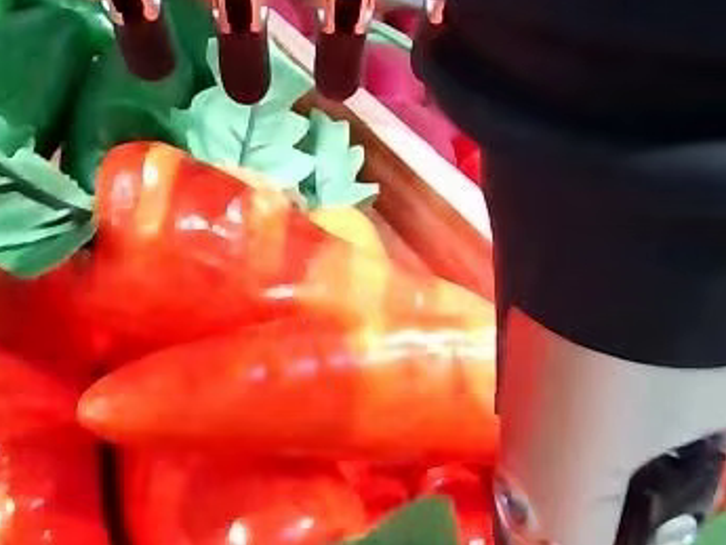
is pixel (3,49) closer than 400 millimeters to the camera yes
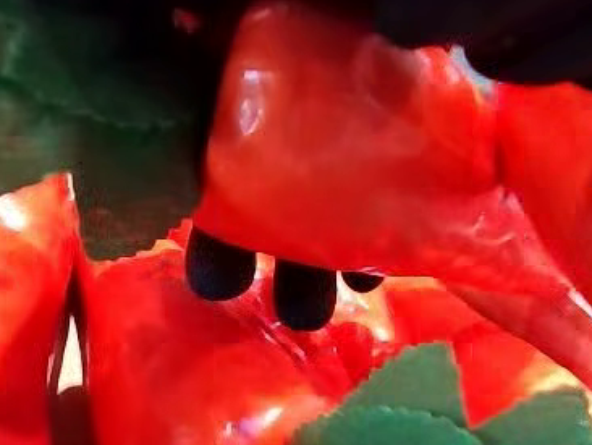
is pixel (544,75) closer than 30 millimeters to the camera no
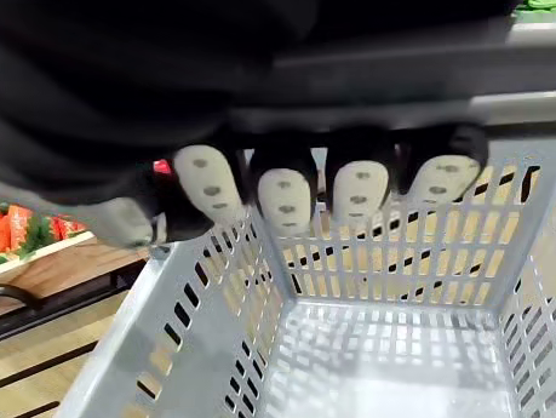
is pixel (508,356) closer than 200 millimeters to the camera no
